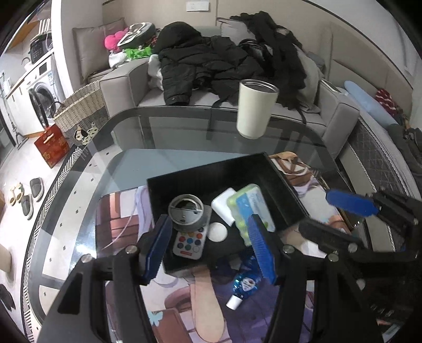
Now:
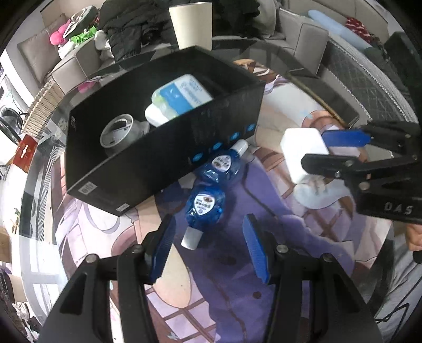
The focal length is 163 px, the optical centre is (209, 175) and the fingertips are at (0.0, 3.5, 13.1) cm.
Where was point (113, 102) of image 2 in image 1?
[184, 183]
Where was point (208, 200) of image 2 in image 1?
[251, 282]
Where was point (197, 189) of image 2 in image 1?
[245, 274]
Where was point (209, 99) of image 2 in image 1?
[267, 213]
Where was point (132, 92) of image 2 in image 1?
[205, 180]
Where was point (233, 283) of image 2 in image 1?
[251, 330]
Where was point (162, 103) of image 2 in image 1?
[234, 208]
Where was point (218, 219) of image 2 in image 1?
[253, 293]
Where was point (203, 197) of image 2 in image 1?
[248, 280]
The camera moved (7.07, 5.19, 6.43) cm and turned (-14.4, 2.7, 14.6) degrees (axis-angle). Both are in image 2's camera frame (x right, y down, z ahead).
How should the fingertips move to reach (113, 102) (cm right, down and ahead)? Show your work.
Match in image 1: (184, 183)
Lens distortion: too large to triangulate
Estimated depth ≈ 15.4 cm
Right of the camera ≈ -11.6 cm
Down from the camera ≈ -8.8 cm
Offset = (right, down, depth) − fingertips = (-11.6, -8.8, 15.4) − (0.0, 3.5, 13.1) = (-11.6, -12.3, 2.3) cm
Between the fingers? no
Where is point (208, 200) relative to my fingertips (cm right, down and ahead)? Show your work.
Match in image 1: (251, 282)
Lens distortion: too large to triangulate
Estimated depth ≈ 13.0 cm
Right of the camera = (x − centre x) × depth ÷ focal length = (208 − 209) × 13.0 ÷ 163 = -0.1 cm
Down from the camera = (y − centre y) × depth ÷ focal length = (200 − 175) × 13.0 ÷ 163 = 2.0 cm
Offset = (right, down, depth) − fingertips = (-0.1, 2.0, 13.0) − (0.0, 3.5, 13.1) = (-0.1, -1.5, -0.1) cm
Between the fingers? maybe
